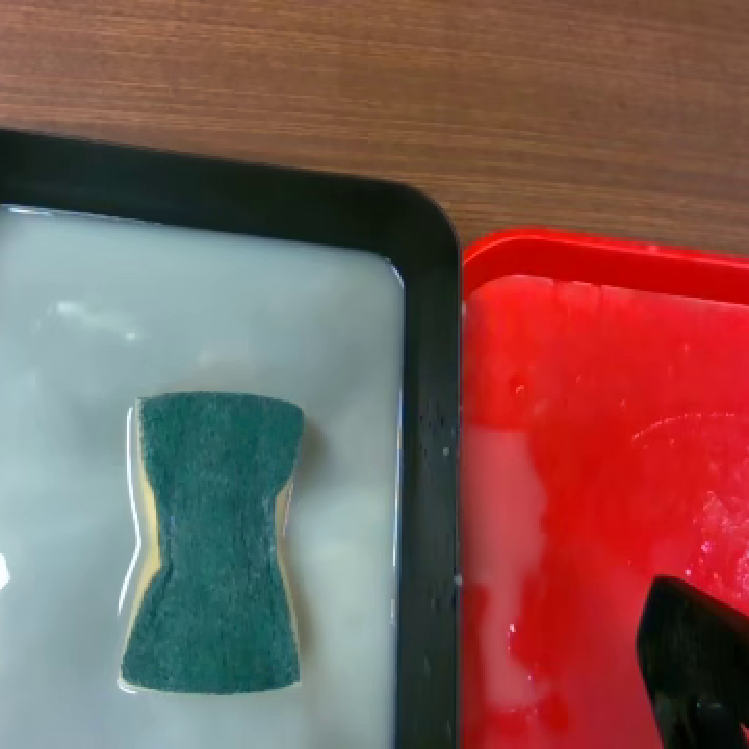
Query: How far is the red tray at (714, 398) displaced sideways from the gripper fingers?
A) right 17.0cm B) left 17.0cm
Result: A
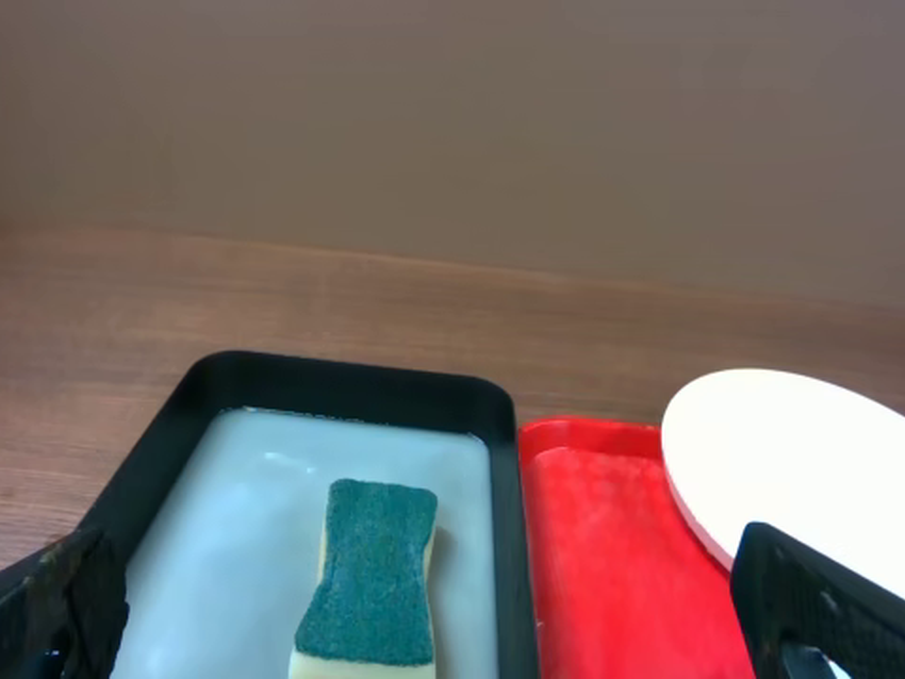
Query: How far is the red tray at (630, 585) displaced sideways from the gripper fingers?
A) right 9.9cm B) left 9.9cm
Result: A
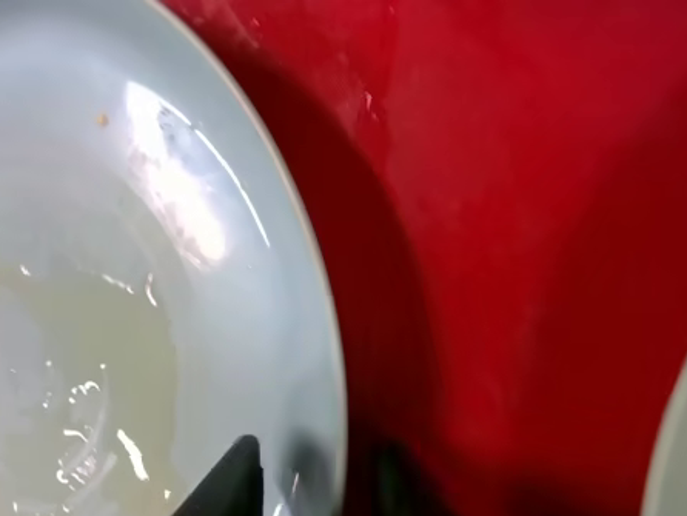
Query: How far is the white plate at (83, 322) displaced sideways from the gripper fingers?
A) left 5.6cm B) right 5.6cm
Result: A
